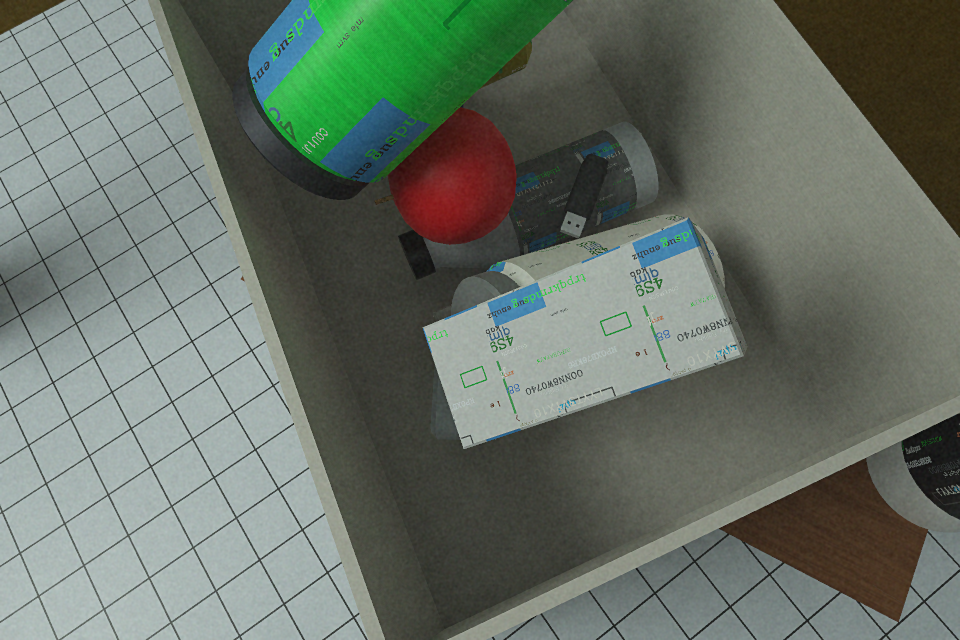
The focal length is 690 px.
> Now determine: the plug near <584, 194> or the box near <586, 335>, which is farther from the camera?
the plug
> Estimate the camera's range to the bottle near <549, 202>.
41.3 cm
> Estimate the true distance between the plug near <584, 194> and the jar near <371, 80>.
16.4 cm
